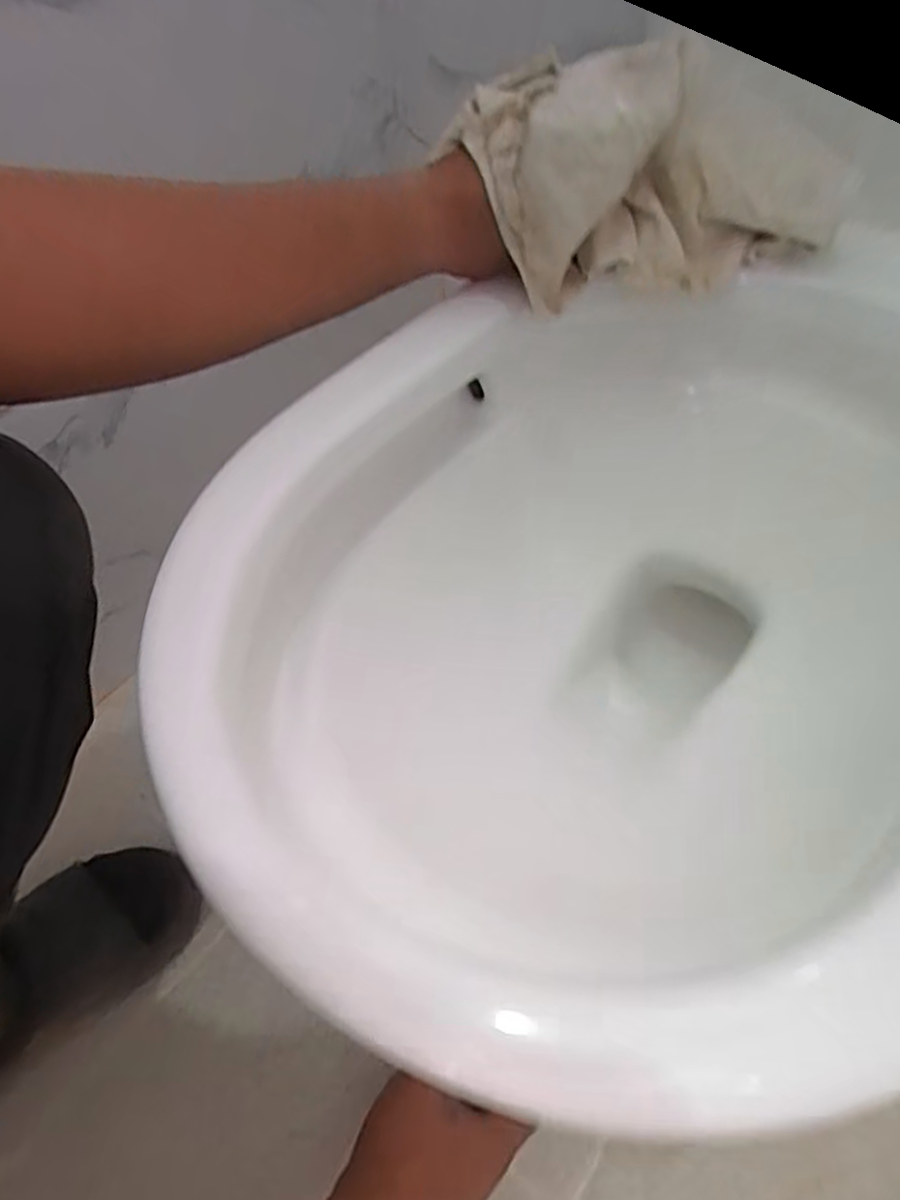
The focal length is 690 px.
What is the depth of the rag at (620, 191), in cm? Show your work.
Edges: (499, 231), (852, 169)
Real size ≈ 17.7 cm
Apparent size = √((852 - 499)² + (231 - 169)²) = 358 px
Depth = focal length · real size / apparent size = 690 · 17.7 / 358 = 34.1 cm
